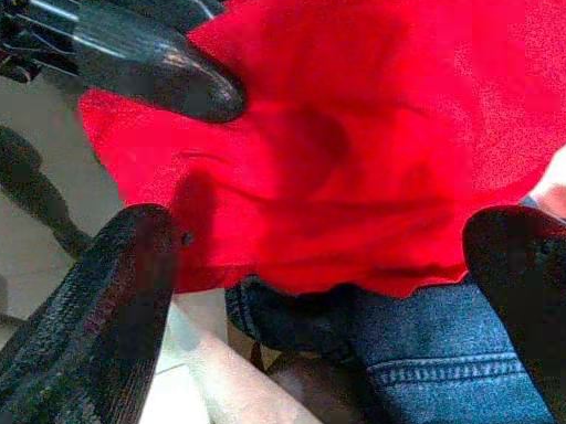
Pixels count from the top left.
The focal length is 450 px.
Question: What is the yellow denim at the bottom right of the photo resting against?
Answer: The denim at the bottom right is blue, not yellow, and it lies just below a piece of cloth.

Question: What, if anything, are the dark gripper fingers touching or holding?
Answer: The dark fingers appear to be at a piece of bright red fabric, though it's not clear whether they have a firm grip on it.

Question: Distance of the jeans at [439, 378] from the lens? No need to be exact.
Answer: around 7 inches

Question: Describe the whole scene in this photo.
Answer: A bright red cloth fills much of the upper view, with dark robotic fingers reaching in from the left, top and right. Below it are blue denim with visible stitching and what looks like a person's bare arm or leg. A pale floor shows on the left, with a dark shadow across it.

